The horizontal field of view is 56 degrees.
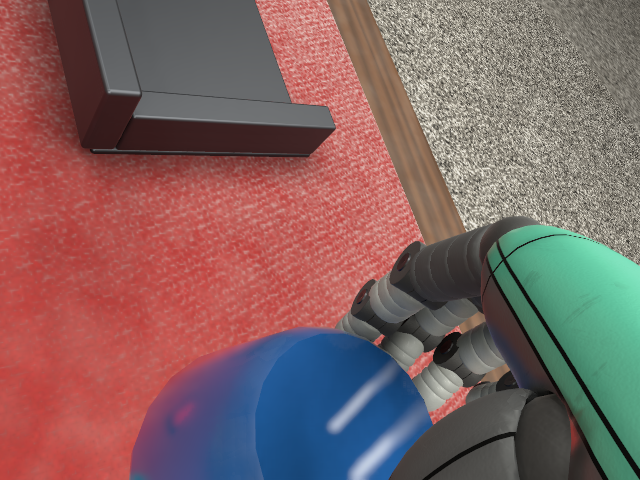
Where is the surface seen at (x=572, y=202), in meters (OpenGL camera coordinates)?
(1.148, 0.170, -2.741)

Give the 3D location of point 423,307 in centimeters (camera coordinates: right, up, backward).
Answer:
(3.2, -2.1, -18.9)

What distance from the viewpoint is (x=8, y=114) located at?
0.50 m

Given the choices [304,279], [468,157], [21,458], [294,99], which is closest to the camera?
[21,458]

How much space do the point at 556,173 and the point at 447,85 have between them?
675 mm

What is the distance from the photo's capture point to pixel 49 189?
19.35 inches

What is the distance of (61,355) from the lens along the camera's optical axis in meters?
0.44

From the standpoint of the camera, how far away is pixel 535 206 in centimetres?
255.2

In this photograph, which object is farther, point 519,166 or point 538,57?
point 538,57

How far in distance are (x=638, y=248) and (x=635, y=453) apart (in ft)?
10.46

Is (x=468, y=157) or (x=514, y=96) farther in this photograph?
(x=514, y=96)

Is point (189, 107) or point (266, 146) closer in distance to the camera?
point (189, 107)

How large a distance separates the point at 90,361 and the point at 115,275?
7.4cm

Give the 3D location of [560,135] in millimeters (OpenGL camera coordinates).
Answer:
(1184, 515, -2969)

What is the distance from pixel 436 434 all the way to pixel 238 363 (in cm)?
9.2

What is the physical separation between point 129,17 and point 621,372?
0.63m

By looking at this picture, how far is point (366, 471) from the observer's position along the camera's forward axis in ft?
0.57

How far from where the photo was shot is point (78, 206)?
0.50m

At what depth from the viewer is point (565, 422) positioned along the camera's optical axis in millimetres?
90

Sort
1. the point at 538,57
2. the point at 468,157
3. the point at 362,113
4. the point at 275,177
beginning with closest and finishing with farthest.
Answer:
the point at 275,177 < the point at 362,113 < the point at 468,157 < the point at 538,57

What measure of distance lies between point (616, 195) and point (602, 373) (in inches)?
128.87

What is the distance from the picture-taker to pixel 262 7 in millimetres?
745

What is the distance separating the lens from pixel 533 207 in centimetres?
254.0
